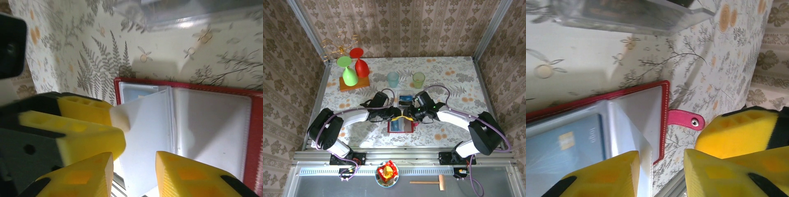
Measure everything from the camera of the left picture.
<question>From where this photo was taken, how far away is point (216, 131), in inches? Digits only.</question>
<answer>4.9</answer>
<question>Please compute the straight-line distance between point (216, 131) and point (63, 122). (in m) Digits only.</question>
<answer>0.112</answer>
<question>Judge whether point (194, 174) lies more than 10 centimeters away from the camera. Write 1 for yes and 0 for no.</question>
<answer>0</answer>
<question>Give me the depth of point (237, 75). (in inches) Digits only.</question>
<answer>4.4</answer>
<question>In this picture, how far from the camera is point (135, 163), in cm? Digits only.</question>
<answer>14.0</answer>
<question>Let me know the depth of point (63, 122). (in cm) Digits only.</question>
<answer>9.6</answer>
